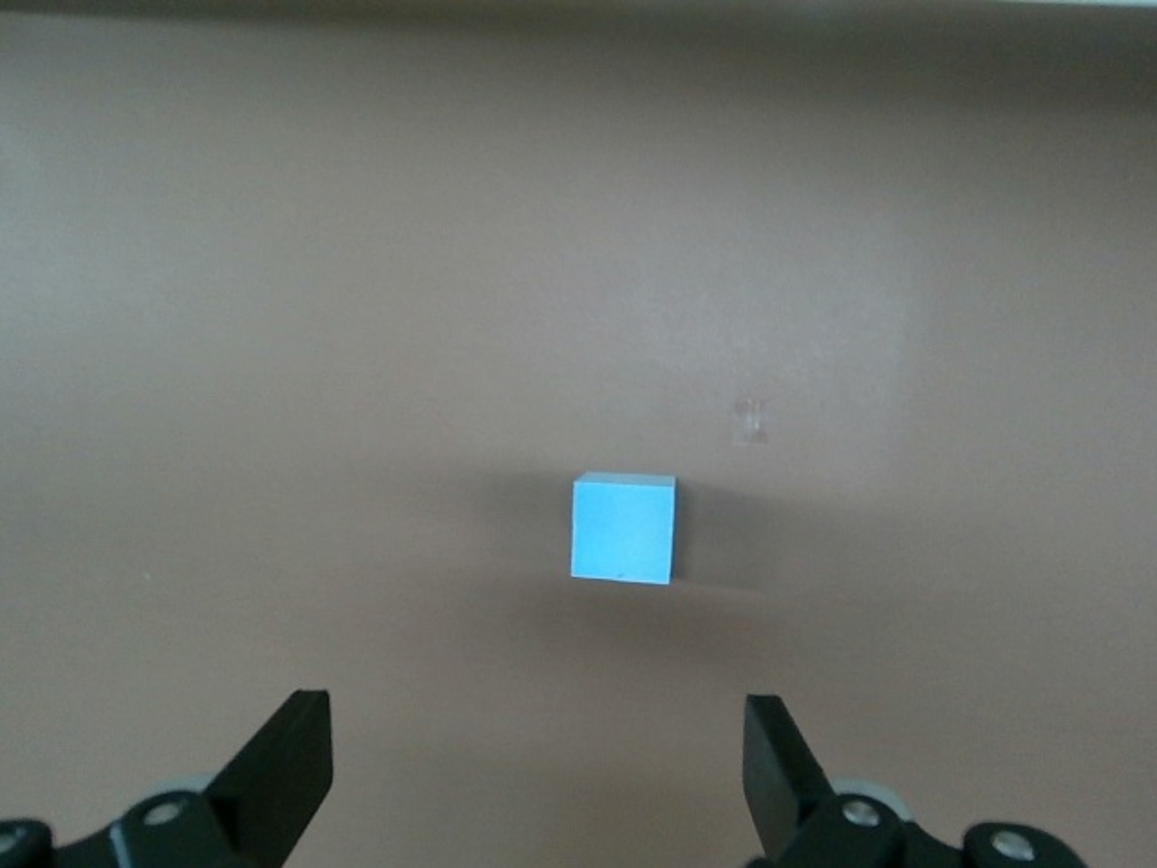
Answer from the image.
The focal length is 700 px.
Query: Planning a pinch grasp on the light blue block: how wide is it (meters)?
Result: 0.063m
